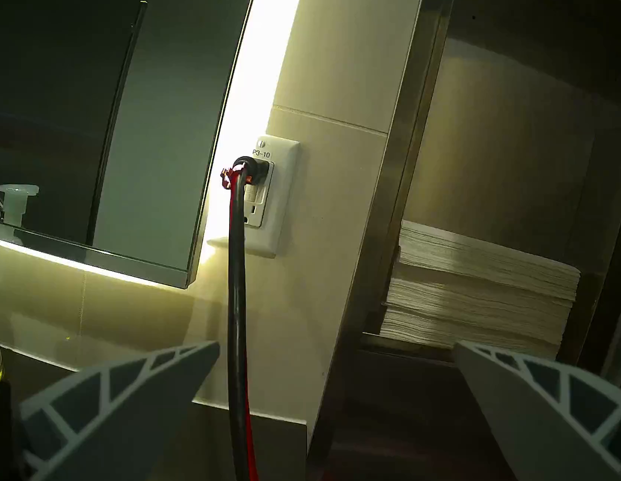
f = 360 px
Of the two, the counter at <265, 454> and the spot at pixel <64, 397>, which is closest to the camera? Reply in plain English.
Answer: That's the spot at pixel <64, 397>.
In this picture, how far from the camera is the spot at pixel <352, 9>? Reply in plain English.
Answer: The camera is 35.5 cm from the spot at pixel <352, 9>.
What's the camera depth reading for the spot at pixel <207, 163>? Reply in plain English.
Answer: Estimated at 31.5 cm.
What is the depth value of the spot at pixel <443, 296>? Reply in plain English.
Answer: I'd say 38.7 cm.
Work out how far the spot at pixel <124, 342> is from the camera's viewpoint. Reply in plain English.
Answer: 39.0 cm from the camera.
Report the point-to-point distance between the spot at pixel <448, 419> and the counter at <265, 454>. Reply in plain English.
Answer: Looks like 22.6 cm.
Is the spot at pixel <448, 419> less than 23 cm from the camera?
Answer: No.
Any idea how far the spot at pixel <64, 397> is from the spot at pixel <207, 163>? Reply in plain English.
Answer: About 26.9 cm.
